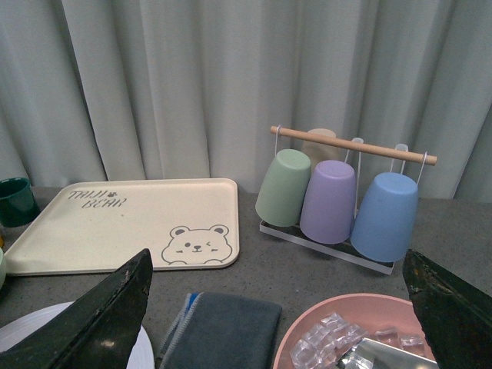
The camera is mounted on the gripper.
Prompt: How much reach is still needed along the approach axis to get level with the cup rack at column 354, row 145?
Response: About 36.4 cm along the axis.

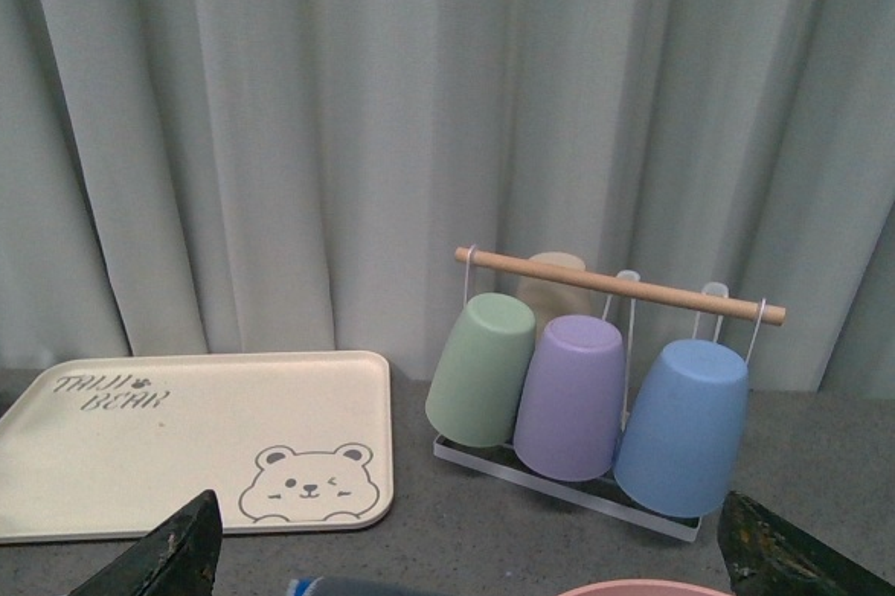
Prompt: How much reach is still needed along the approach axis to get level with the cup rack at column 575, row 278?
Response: About 38.3 cm along the axis.

